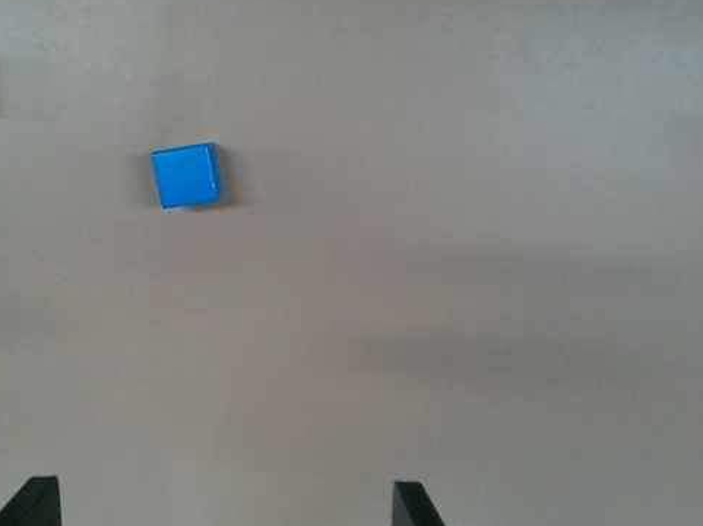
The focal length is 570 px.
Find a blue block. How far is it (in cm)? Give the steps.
Position in the image: (186, 168)
Edges: (156, 180), (217, 171)
Size in pixels = √((217 − 156)² + (180 − 171)²) = 62 px
Actual size ≈ 5.3 cm
Depth = focal length × actual size / size in pixels = 570 × 5.3 / 62 = 48.7 cm
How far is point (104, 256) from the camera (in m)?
0.55
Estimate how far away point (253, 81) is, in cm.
50.8
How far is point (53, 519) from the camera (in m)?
0.15
